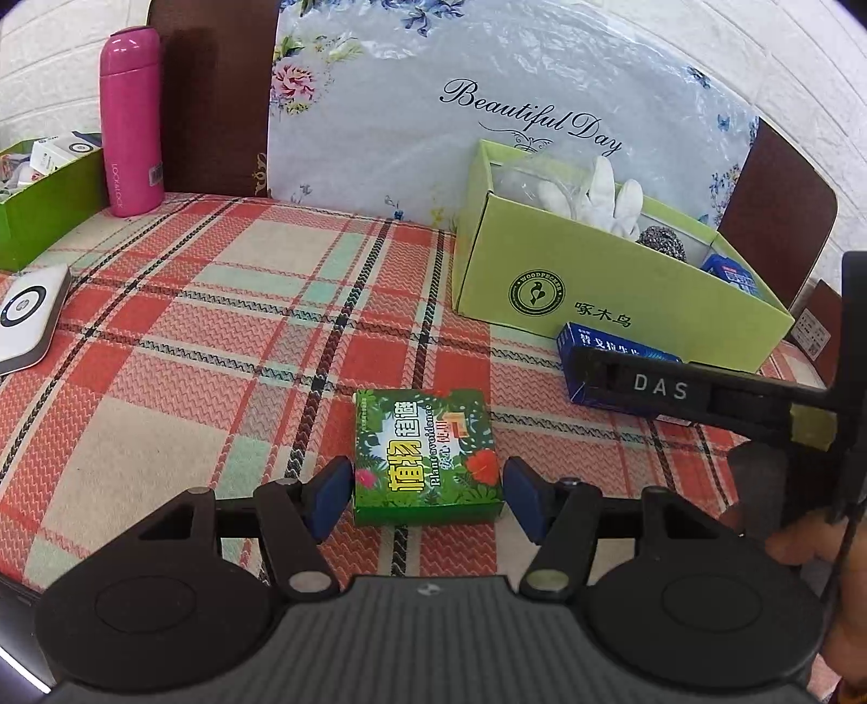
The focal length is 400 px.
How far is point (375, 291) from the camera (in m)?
0.266
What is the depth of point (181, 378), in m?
0.182
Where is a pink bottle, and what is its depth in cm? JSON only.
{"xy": [133, 119], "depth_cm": 24.1}
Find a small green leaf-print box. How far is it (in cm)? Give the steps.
Position in the image: (425, 455)
Edge pixels: (355, 457), (498, 457)
Apparent span = 498 - 355 = 143 px
True span ≈ 5.7 cm
Depth = focal length · true span / apparent span = 400 · 5.7 / 143 = 15.9 cm
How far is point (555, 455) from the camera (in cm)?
20.1
